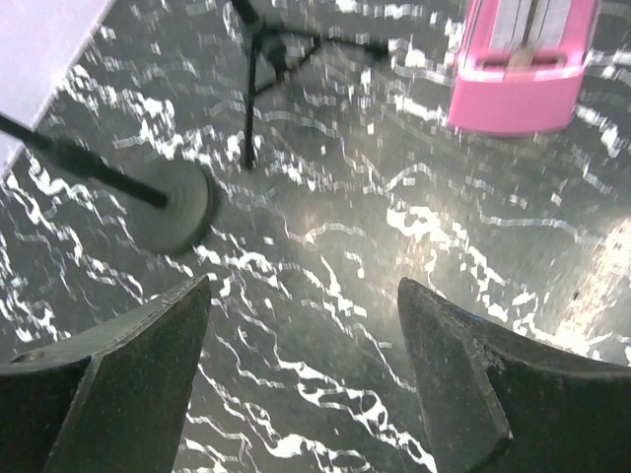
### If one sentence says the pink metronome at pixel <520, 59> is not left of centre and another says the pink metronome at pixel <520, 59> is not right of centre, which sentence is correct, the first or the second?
The first.

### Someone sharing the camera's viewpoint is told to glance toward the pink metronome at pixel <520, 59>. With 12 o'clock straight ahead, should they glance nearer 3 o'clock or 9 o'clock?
3 o'clock.

